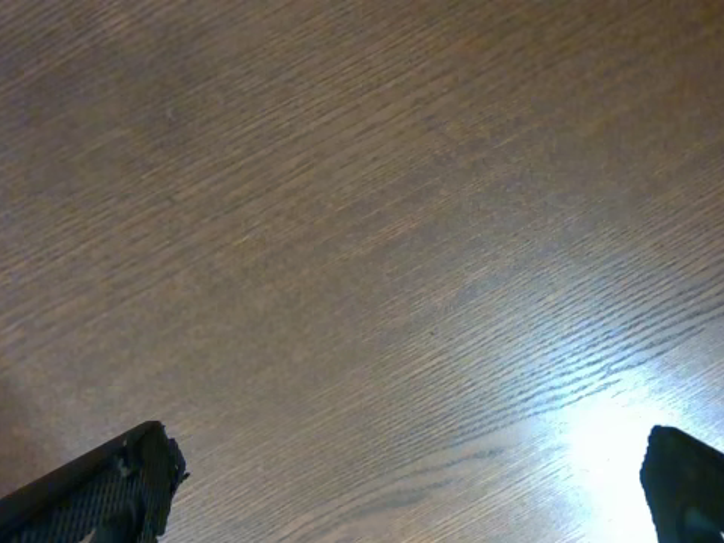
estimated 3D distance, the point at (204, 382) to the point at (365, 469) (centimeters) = 10
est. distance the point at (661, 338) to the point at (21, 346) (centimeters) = 33
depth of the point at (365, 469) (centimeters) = 26
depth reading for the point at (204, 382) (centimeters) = 25
